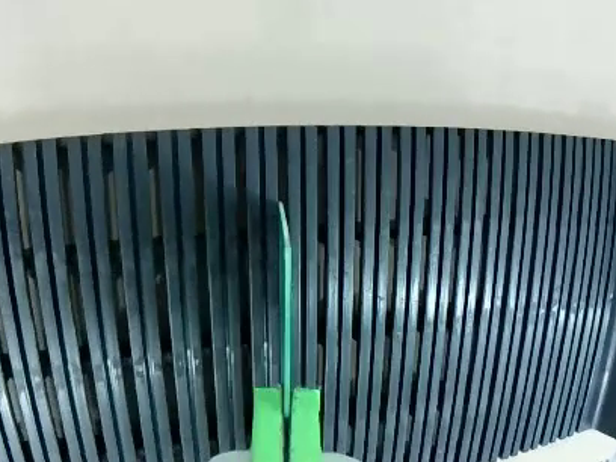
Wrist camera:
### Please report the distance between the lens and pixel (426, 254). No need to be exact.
Approximately 23 cm.

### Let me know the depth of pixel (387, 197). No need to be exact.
Estimated at 22 cm.

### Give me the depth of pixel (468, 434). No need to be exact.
That's 26 cm.

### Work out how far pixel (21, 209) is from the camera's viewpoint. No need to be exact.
Pixel (21, 209) sits about 17 cm away.

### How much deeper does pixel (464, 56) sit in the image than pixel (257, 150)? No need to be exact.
5 cm farther.

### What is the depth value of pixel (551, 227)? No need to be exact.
Maybe 25 cm.

